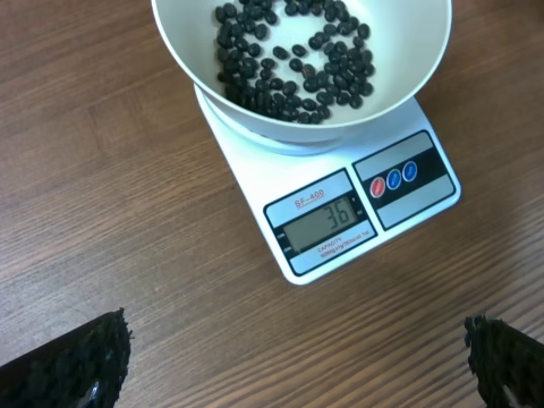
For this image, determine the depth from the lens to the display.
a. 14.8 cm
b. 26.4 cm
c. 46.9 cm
b.
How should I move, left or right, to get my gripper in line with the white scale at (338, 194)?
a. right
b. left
a.
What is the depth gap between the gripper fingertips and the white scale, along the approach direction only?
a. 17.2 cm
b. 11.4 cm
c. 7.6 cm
a.
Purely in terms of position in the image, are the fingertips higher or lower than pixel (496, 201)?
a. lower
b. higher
a.
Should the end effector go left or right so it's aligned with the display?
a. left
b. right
b.
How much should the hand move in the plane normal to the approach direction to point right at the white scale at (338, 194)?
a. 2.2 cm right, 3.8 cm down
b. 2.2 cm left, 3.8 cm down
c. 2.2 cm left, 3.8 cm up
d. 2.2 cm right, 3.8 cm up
a.
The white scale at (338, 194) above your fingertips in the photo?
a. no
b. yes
b.
